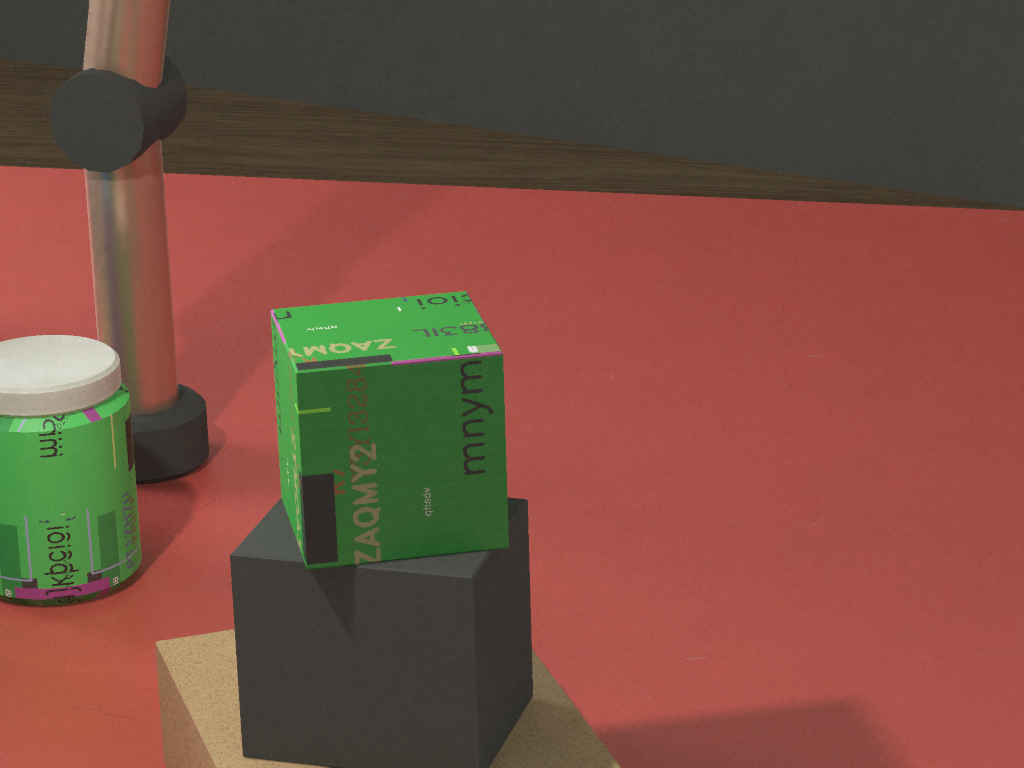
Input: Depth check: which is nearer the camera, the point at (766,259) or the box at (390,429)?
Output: The box at (390,429) is closer.
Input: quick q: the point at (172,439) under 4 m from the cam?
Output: Yes
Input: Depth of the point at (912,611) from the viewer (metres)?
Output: That's 1.50 m.
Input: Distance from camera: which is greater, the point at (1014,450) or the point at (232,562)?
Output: The point at (1014,450) is deeper.
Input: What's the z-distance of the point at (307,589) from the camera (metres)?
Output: The point at (307,589) sits about 1.22 m away.
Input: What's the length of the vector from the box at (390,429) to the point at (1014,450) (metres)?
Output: Roughly 0.58 m.
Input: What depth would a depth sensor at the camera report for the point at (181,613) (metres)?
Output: Estimated at 1.52 m.
